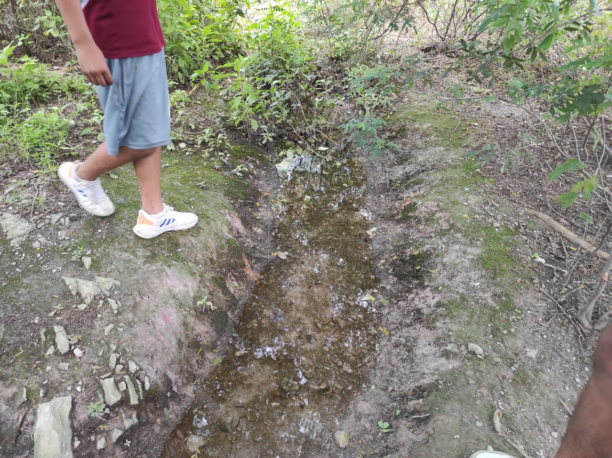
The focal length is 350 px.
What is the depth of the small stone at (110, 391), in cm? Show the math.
Endpoints: (104, 378), (115, 403)
Real span: about 15.0 cm
Span in the image = sqrt((115 - 104)^2 + (403 - 378)^2) = 27 px
Depth = focal length * real span / span in the image = 350 * 15.0 / 27 = 194.4 cm
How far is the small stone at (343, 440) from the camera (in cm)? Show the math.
Endpoints: (342, 430), (342, 448)
Real span: about 10.8 cm
Span in the image = 448 - 430 = 18 px
Depth = focal length * real span / span in the image = 350 * 10.8 / 18 = 210.0 cm
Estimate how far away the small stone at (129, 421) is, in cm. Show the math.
Endpoints: (123, 412), (125, 430)
Real span: about 9.7 cm
Span in the image = sqrt((125 - 123)^2 + (430 - 412)^2) = 18 px
Depth = focal length * real span / span in the image = 350 * 9.7 / 18 = 188.6 cm
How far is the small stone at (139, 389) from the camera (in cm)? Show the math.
Endpoints: (135, 377), (142, 399)
Real span: about 13.3 cm
Span in the image = sqrt((142 - 135)^2 + (399 - 377)^2) = 23 px
Depth = focal length * real span / span in the image = 350 * 13.3 / 23 = 202.4 cm
